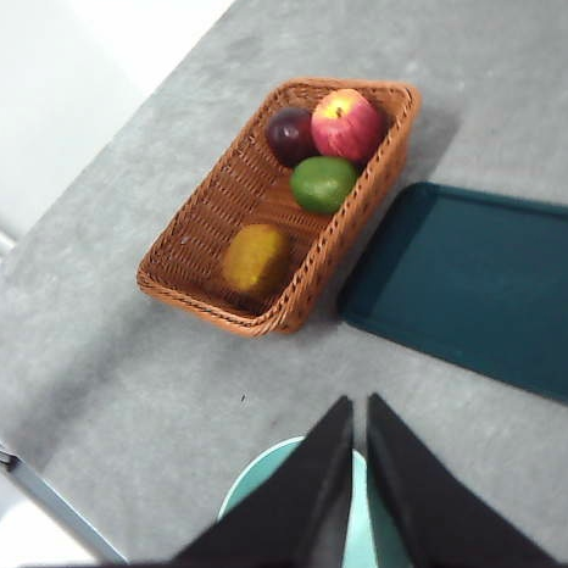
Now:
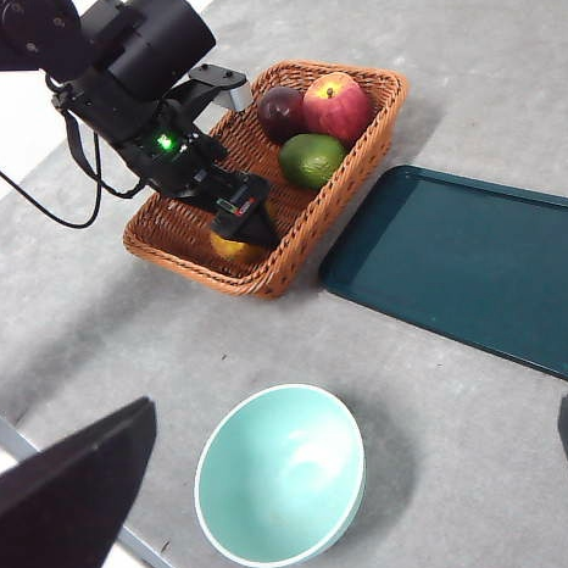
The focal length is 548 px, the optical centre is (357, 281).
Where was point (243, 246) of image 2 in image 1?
[256, 281]
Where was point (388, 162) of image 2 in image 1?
[404, 179]
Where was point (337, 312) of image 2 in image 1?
[356, 346]
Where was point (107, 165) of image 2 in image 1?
[124, 197]
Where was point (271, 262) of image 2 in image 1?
[284, 300]
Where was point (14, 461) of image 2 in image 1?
[40, 510]
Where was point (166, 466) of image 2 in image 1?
[188, 517]
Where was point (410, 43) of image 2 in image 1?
[422, 47]
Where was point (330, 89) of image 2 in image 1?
[339, 108]
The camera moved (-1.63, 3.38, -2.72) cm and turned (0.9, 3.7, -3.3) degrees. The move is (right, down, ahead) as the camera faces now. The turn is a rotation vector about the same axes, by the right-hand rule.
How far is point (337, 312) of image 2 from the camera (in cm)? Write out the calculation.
Match in image 1: (356, 346)
Lens distortion: small
Corrected for the turn = (356, 346) rotated by (-0.9, -3.7, 3.3) degrees = (317, 354)
Shift in y = 354 - 312 = 42 px
Pixels from centre = 354 - 281 = 73 px
Depth = (focal length * move down - pixels from centre * move ahead) / shift = (548 * 3.38 - 73 * (-2.72)) / 42 = (1852.24 - (-198.56)) / 42 = 2050.8 / 42 = 48.8 cm
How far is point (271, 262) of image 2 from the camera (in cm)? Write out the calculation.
Match in image 1: (284, 300)
Lens distortion: small
Corrected for the turn = (284, 300) rotated by (-0.9, -3.7, 3.3) degrees = (246, 304)
Shift in y = 304 - 262 = 42 px
Pixels from centre = 304 - 281 = 23 px
Depth = (focal length * move down - pixels from centre * move ahead) / shift = (548 * 3.38 - 23 * (-2.72)) / 42 = (1852.24 - (-62.56)) / 42 = 1914.8 / 42 = 45.6 cm
